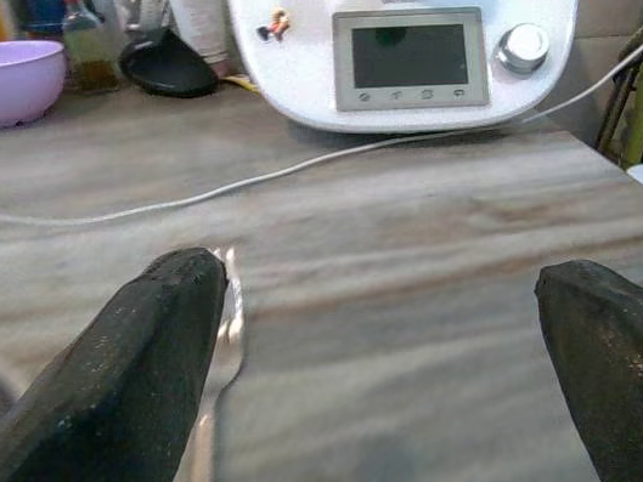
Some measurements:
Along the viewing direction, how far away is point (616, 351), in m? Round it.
0.07
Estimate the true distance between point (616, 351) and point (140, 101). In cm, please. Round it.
57
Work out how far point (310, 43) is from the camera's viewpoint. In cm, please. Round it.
40
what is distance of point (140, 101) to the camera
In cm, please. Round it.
56
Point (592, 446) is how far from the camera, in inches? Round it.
3
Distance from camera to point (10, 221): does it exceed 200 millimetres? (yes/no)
yes
